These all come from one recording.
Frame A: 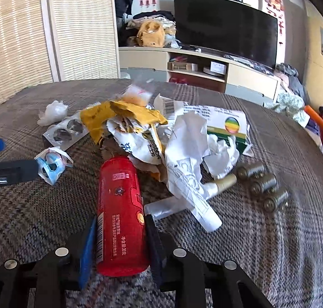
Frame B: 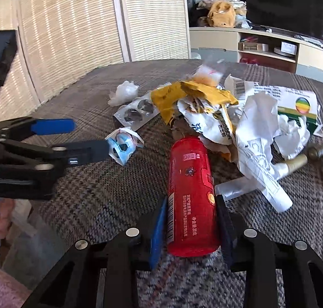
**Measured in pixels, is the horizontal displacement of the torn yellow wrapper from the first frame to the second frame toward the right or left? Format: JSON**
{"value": "right"}

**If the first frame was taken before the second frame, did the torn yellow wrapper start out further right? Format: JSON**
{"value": "no"}

